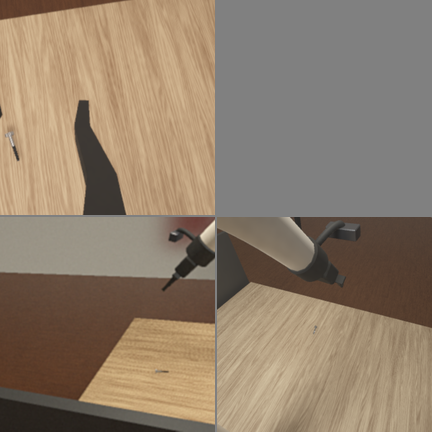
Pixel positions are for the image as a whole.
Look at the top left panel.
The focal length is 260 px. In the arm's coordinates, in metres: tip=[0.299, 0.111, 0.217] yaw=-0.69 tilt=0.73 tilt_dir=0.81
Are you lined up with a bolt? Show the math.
Bolt: pixel (12, 143)
Going straight down, the gripper lands at: (72, 127)
Gap right in the picture ≈ -0.077 m
Gap up in the picture ≈ -0.023 m
Picture right, in the arm's axes = (cos(yaw), sin(yaw)) = (cos(-0.69), sin(-0.69)) = (0.771, -0.637)
Picture up, in the arm's axes = (-sin(yaw), cos(yaw)) = (0.637, 0.771)
Move = gap right · picture right + gap up · picture up = -0.077 · (0.771, -0.637) + (-0.023) · (0.637, 0.771) = (-0.074, 0.031) m
Target = tip + move = (0.299, 0.111) + (-0.074, 0.031) = (0.225, 0.142) m
Length of the move = √((-0.074)² + 0.031²) = 0.080 m
Lined up (within 0.02 m)? 0.080 ≥ 0.02, so no
